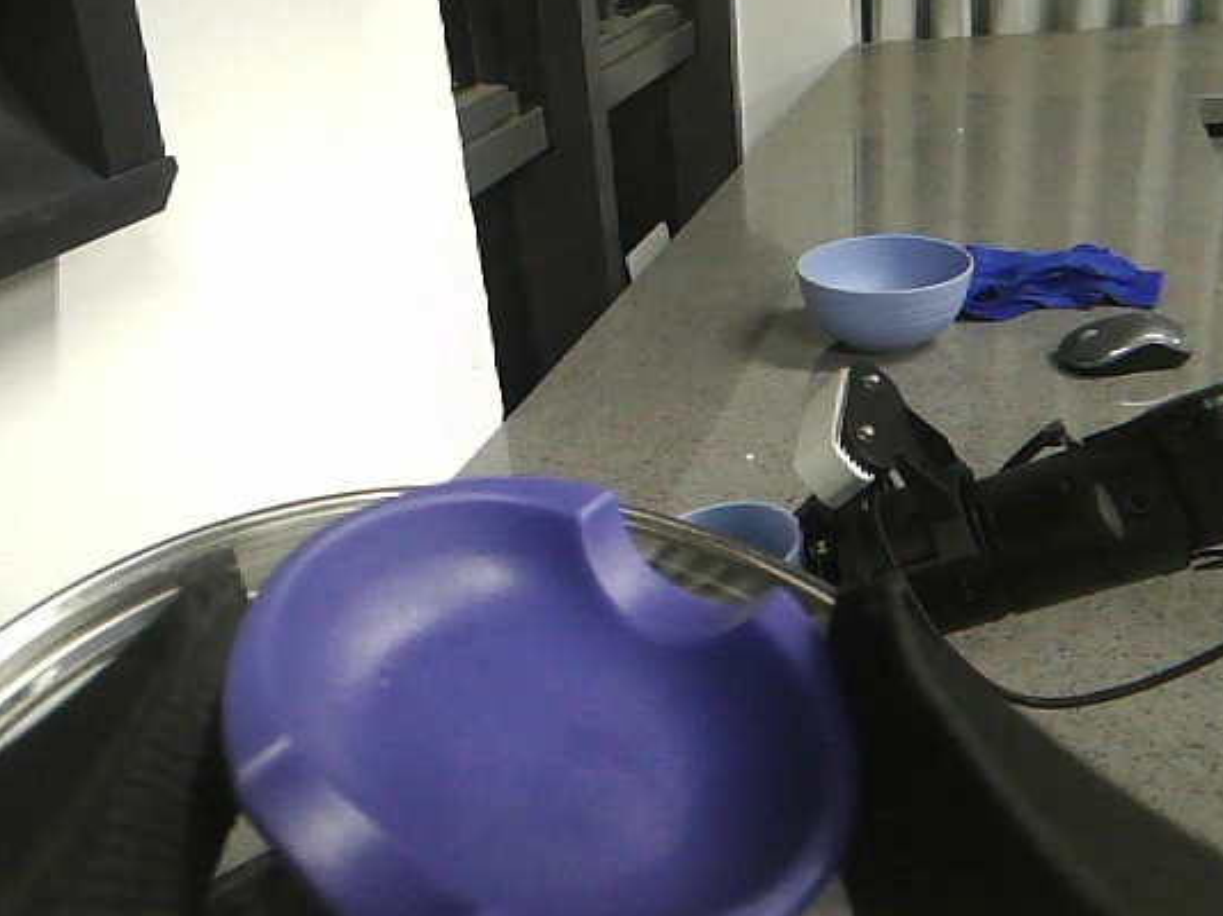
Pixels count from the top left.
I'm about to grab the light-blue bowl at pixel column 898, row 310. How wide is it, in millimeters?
133 mm
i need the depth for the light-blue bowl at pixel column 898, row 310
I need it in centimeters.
94.8 cm from the camera.
